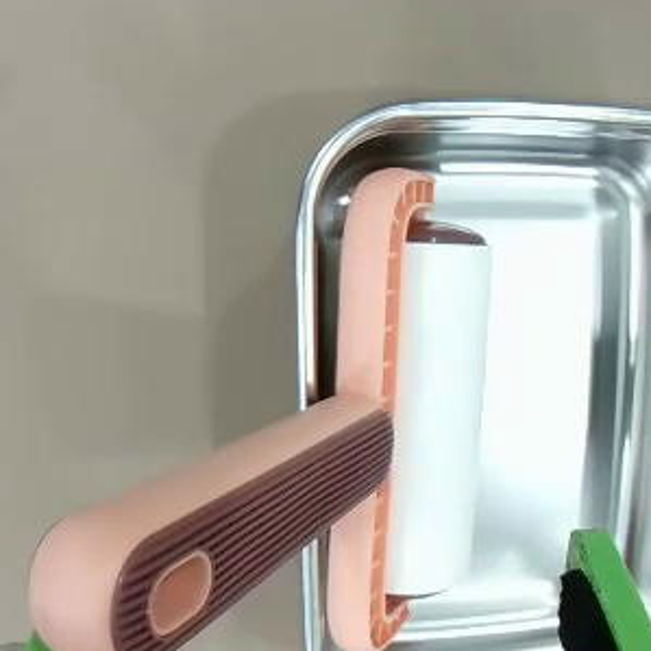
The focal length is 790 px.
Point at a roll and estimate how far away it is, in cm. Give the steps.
Pixel: (434, 477)
Endpoints: (429, 592), (447, 225)
Apparent span = sqrt((447 - 429)**2 + (592 - 225)**2) = 367 px
Actual span ~ 10.2 cm
Depth = focal length * actual span / apparent span = 790 * 10.2 / 367 = 22.0 cm
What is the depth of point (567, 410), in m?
0.260
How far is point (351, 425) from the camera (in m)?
0.175
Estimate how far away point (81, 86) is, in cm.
23.3
